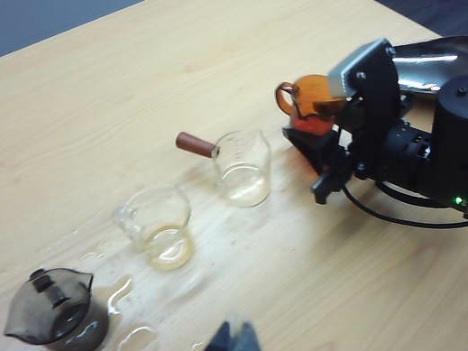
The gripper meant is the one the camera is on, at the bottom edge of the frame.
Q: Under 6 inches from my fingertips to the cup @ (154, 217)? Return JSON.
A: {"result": false}
